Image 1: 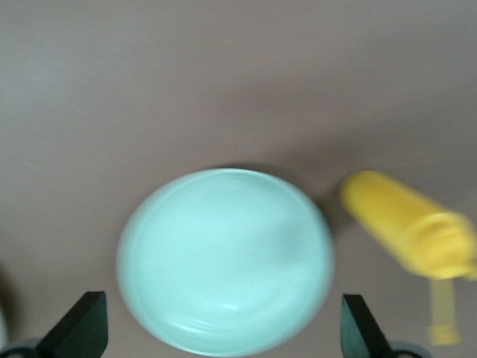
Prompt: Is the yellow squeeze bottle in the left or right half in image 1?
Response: right

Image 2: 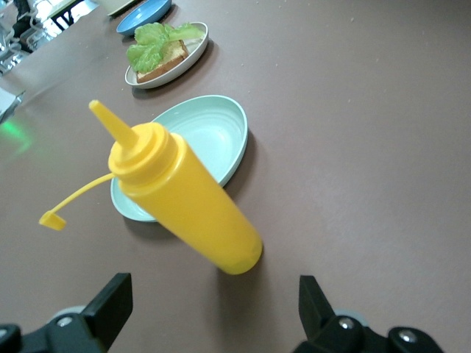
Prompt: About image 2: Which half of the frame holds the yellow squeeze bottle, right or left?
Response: left

